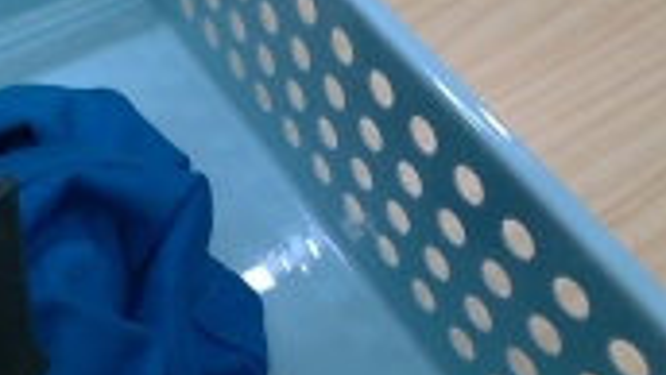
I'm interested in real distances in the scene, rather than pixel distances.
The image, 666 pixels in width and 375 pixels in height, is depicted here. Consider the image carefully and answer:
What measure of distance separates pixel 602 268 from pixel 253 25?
4.73 inches

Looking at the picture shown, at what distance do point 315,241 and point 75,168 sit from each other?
99mm

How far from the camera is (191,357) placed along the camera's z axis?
6.32 inches

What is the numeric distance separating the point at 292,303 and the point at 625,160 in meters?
0.118

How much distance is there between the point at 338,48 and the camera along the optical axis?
194 millimetres

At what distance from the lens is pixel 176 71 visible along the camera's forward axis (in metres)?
0.275

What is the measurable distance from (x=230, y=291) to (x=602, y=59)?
0.161 meters

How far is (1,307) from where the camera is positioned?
0.281 ft

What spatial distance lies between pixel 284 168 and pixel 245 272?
0.115ft

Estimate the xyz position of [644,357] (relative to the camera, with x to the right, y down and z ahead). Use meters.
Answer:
(0.055, 0.030, 0.149)

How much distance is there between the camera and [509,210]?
0.164 metres

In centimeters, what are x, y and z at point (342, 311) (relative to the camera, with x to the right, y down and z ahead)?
(0.2, 3.4, 23.0)

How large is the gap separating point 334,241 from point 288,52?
56 mm

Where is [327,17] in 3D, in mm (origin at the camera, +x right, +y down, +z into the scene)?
(-1, -39, 193)

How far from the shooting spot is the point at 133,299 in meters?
0.163

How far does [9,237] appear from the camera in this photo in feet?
0.288

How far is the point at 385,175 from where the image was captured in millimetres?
201

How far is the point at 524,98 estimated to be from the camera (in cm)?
28.0
